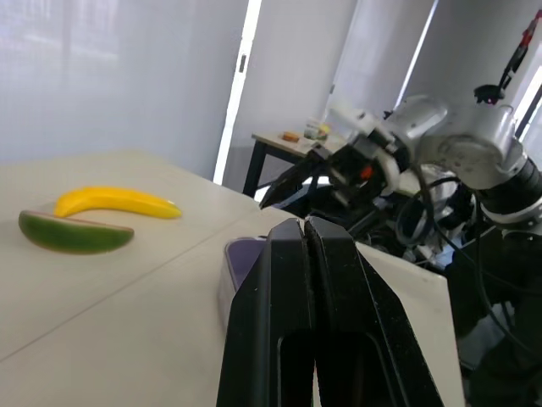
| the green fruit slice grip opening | 43 mm |
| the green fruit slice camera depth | 403 mm |
